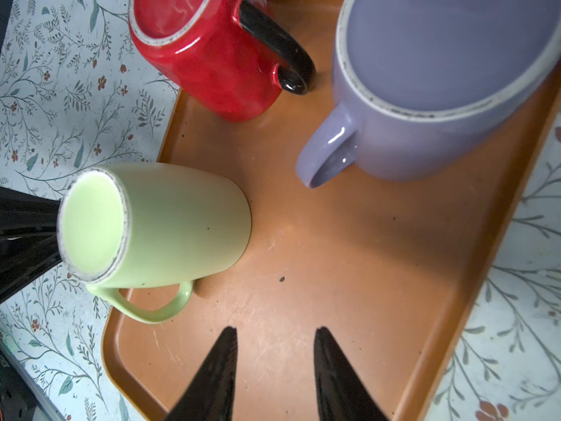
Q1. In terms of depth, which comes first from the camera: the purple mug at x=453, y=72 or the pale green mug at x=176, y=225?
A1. The purple mug.

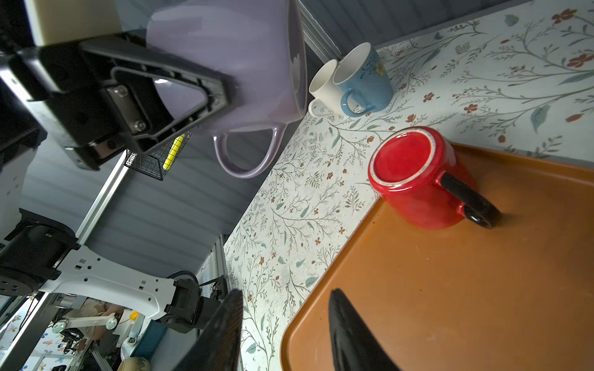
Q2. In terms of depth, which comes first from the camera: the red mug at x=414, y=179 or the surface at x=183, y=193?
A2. The red mug at x=414, y=179.

